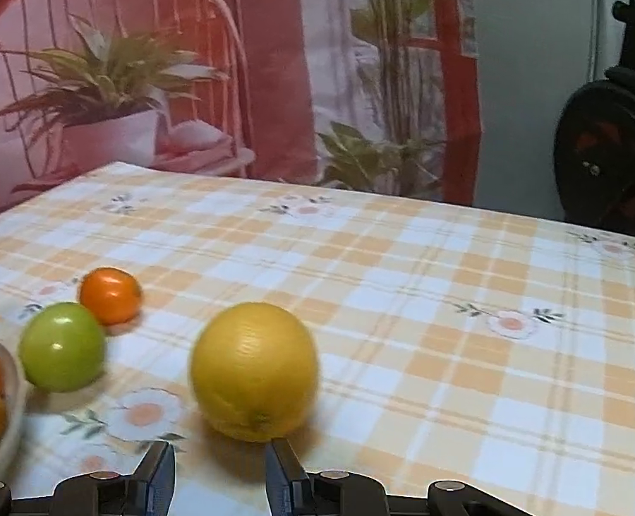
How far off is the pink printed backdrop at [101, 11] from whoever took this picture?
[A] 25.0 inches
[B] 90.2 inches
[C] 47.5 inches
A
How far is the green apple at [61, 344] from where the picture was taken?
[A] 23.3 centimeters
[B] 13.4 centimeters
A
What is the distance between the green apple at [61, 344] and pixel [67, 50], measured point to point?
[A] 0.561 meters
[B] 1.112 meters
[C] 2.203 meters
A
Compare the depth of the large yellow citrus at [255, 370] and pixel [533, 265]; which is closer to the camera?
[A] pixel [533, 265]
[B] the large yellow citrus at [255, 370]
B
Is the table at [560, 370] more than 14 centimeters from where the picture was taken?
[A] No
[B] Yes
B
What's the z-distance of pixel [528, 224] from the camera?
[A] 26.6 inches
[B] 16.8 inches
B
